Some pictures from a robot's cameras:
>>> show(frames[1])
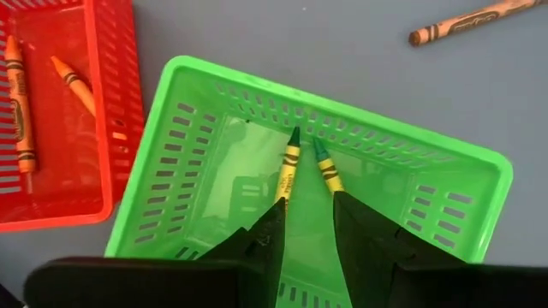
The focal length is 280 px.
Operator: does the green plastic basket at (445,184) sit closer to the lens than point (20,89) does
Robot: Yes
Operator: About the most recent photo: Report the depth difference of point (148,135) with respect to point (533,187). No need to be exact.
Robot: About -4 centimeters
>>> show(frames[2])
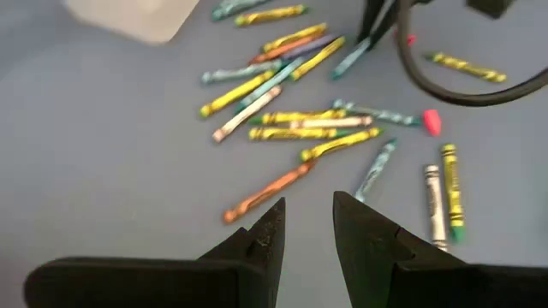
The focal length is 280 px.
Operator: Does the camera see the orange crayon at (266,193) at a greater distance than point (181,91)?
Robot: No
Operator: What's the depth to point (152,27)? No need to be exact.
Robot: About 26 centimeters
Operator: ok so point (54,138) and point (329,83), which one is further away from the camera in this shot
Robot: Point (329,83)
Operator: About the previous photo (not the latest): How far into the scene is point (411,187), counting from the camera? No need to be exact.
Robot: About 16 centimeters
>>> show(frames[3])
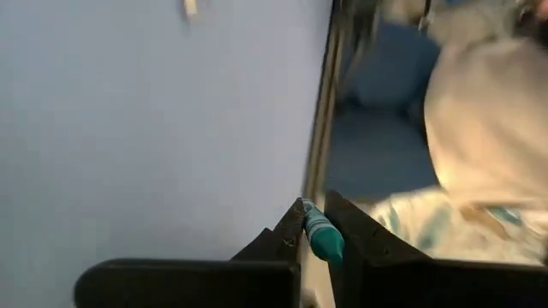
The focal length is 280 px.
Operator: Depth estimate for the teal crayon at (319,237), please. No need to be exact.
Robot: About 7 centimeters
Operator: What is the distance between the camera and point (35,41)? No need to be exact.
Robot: About 14 centimeters
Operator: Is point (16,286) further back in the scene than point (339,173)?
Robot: No
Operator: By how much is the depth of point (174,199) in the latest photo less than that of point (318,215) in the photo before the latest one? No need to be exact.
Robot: 4 centimeters
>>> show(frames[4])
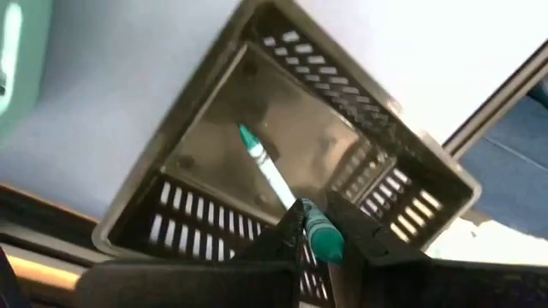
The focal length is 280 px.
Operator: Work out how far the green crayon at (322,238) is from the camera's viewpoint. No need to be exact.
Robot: About 8 centimeters
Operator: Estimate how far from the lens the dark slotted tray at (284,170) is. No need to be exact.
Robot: About 18 centimeters
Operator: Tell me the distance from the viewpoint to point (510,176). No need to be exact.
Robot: About 43 centimeters
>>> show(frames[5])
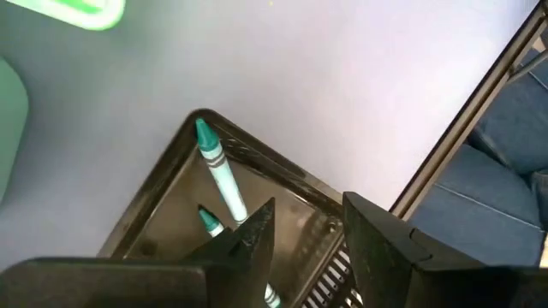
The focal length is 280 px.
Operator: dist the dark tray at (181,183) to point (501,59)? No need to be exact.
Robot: About 27 centimeters
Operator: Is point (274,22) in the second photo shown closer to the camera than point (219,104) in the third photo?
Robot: No
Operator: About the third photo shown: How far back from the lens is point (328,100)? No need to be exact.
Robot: About 27 centimeters
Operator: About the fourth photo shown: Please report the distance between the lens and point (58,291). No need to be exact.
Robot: About 17 centimeters
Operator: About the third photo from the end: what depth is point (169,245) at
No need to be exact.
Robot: About 19 centimeters
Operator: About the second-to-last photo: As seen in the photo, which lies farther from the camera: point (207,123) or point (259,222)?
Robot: Point (259,222)
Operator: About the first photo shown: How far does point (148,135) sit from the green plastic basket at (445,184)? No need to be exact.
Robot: About 14 centimeters
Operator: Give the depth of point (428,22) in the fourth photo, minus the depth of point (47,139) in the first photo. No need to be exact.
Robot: -3 centimeters
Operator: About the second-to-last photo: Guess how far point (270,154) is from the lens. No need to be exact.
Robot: About 17 centimeters
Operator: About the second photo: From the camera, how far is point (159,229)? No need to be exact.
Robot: About 21 centimeters
